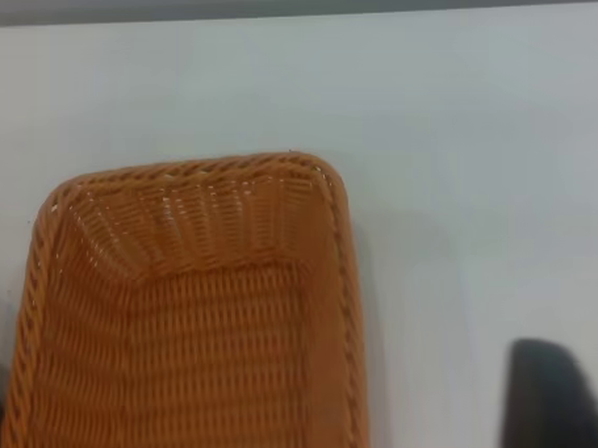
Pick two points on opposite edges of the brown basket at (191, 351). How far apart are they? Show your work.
Real span ≈ 20.3 cm
Opposite edges: (19, 321), (360, 321)
Span in pixels = 360 − 19 = 341 px
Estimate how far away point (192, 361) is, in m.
0.550
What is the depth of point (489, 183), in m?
0.598
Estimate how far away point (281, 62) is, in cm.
68.3
